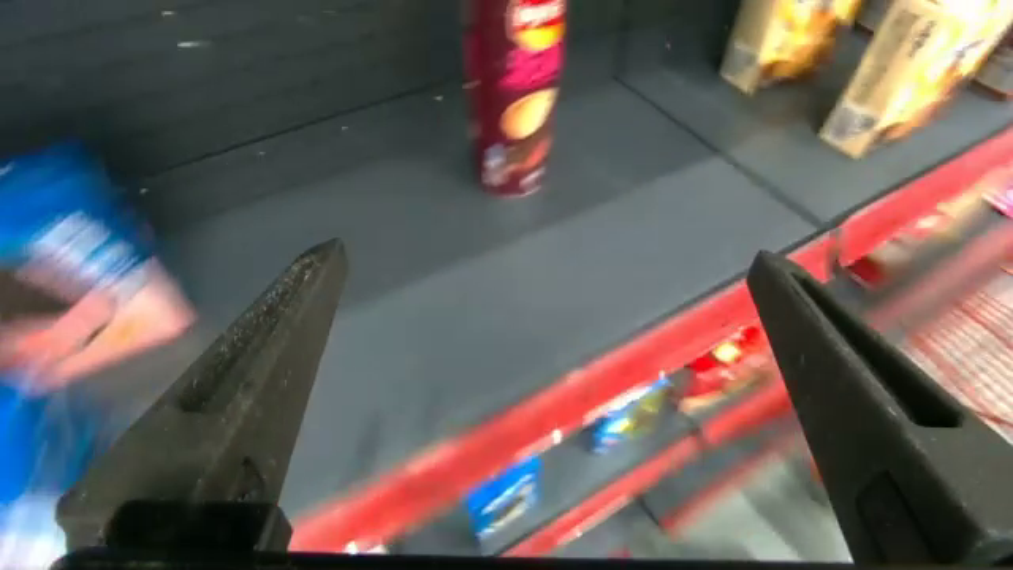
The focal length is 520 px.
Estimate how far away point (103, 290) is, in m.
0.322
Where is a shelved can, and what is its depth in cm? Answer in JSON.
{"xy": [515, 32], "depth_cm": 34.8}
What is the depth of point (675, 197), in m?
0.444
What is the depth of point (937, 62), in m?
0.438
